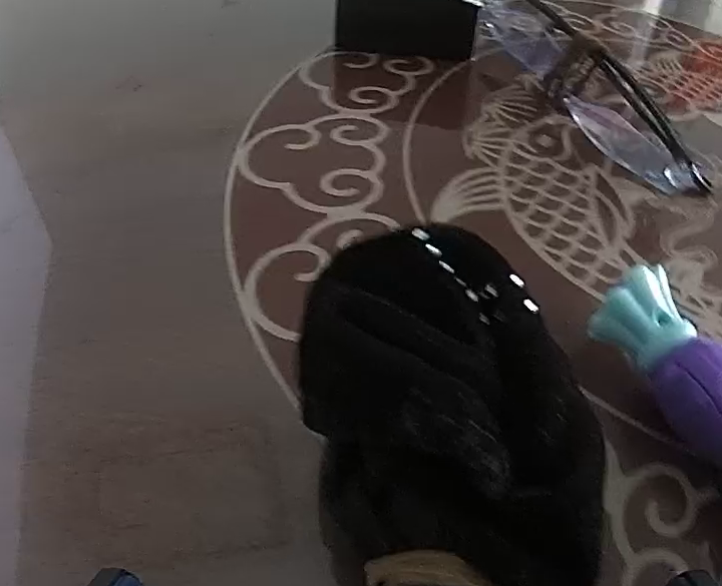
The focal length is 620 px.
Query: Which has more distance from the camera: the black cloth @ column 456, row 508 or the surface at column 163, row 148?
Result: surface at column 163, row 148
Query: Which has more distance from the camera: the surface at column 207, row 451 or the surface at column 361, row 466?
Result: surface at column 207, row 451
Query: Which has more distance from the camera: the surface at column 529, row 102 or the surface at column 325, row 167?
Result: surface at column 529, row 102
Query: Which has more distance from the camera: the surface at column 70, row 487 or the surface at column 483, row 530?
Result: surface at column 70, row 487
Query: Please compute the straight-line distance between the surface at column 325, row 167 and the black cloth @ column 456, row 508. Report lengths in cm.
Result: 13.5
